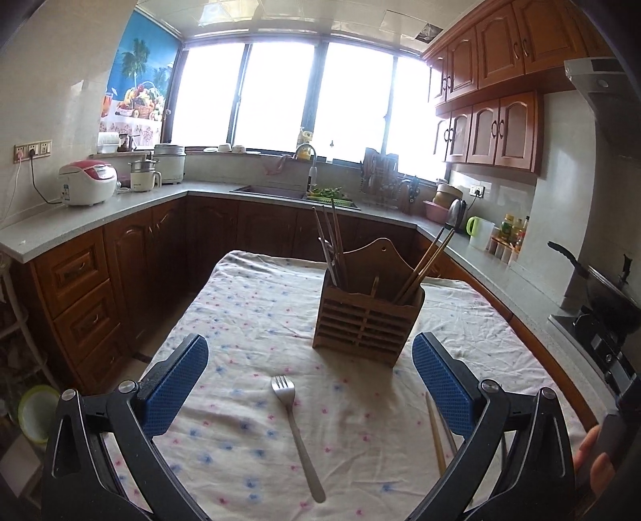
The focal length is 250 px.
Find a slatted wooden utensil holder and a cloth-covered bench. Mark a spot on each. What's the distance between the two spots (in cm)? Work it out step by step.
Slatted wooden utensil holder: at (367, 321), depth ≈ 34.7 cm
Cloth-covered bench: at (248, 305), depth ≈ 46.8 cm
Offset in the image plane ≈ 20.1 cm
Depth offset = 46.8 − 34.7 = 12.1 cm
Distance = √(offset in the image plane² + depth offset²) = √(20.1² + 12.1²) = 23.5 cm
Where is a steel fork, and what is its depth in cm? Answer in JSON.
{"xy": [295, 425], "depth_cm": 24.7}
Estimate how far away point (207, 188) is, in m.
1.478
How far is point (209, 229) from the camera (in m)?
1.443
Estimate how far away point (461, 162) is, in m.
1.292
